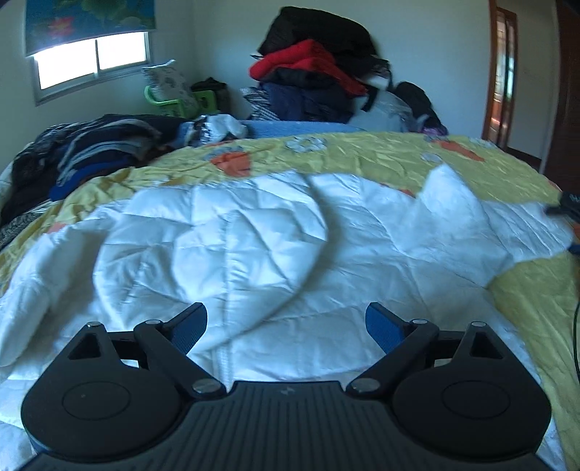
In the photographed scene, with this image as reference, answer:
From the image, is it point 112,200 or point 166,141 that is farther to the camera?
point 166,141

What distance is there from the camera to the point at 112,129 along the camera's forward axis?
19.70 inches

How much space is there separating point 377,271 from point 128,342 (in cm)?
22.4

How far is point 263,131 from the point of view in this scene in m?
0.77

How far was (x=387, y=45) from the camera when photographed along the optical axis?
148.0 centimetres

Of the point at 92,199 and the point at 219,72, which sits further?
the point at 219,72

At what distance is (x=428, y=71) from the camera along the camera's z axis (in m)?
1.47

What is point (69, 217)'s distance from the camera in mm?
363

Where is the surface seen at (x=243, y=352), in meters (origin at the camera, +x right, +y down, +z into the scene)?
(-0.032, 0.081, 0.187)

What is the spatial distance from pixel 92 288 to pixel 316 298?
235 millimetres

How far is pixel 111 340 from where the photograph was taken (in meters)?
0.08

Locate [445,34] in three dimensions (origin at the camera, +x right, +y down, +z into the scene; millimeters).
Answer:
(1120, -1468, 1241)

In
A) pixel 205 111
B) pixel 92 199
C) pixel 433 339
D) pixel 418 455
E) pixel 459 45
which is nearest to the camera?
pixel 418 455

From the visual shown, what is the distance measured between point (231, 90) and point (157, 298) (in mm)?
2475

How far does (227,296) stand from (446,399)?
19.6 cm

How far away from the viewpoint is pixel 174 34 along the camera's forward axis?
1.82 m

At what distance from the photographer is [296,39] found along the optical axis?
1263mm

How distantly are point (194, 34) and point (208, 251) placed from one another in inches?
111.18

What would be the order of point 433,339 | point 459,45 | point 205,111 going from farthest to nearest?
1. point 205,111
2. point 459,45
3. point 433,339

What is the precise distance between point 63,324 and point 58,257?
6.8 centimetres

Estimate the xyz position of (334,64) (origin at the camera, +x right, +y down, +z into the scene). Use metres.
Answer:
(0.267, -0.999, 1.282)

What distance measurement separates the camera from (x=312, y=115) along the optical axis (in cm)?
135.8

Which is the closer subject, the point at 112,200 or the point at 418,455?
the point at 418,455
